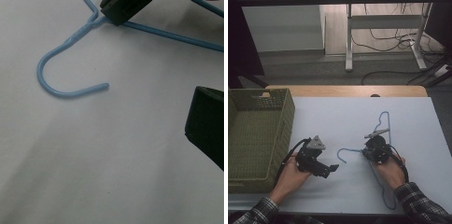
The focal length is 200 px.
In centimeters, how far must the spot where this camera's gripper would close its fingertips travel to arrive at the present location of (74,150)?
4.8

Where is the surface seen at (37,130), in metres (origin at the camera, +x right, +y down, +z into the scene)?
(-0.053, 0.013, 0.139)

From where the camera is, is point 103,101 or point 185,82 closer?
point 103,101

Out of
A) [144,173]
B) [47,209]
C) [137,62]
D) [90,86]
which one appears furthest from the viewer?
[137,62]

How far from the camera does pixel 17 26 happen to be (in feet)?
0.574

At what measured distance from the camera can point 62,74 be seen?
0.165m

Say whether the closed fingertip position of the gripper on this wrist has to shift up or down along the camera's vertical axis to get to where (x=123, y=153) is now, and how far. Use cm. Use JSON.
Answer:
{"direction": "down", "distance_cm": 3.4}

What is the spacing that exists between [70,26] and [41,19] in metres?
0.029

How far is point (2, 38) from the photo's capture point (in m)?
0.165

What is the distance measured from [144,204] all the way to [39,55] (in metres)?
0.140

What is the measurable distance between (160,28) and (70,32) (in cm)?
9.1

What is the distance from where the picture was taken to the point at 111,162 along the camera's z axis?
14.3cm

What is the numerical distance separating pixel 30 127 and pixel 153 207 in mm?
99

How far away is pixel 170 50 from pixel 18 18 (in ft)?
0.485

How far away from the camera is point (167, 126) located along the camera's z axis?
0.548 feet

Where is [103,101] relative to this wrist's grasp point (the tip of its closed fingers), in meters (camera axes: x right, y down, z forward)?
(0.006, -0.004, 0.056)

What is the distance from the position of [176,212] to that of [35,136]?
4.23 inches

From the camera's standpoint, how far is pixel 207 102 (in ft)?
0.289

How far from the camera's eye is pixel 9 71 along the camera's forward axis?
0.154m

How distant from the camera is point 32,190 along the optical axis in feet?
0.401

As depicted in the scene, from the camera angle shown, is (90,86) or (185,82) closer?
(90,86)

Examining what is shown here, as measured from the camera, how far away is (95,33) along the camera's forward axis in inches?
7.57

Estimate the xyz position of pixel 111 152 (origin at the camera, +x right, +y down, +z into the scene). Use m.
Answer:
(-0.001, 0.029, 0.147)

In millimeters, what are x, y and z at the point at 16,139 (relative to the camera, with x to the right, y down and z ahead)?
(-67, 19, 133)

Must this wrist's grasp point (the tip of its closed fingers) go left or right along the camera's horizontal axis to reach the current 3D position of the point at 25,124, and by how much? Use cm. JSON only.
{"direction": "left", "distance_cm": 4.9}

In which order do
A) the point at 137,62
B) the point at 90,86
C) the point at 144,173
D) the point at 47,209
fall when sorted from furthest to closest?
the point at 137,62, the point at 90,86, the point at 144,173, the point at 47,209

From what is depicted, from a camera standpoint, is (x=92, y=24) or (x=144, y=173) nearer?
(x=144, y=173)
